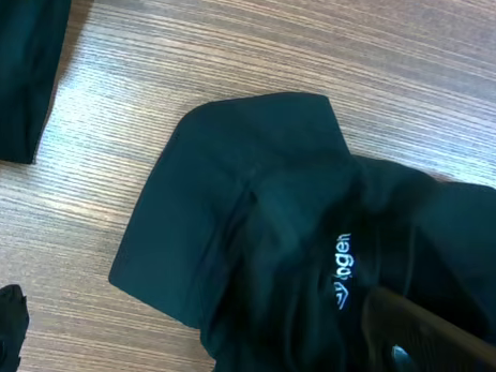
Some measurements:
(1) Straight-line distance, gripper fingertips to the dark fabric at pixel (2, 78), in cm? Format: JSON
Solution: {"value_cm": 16.8}
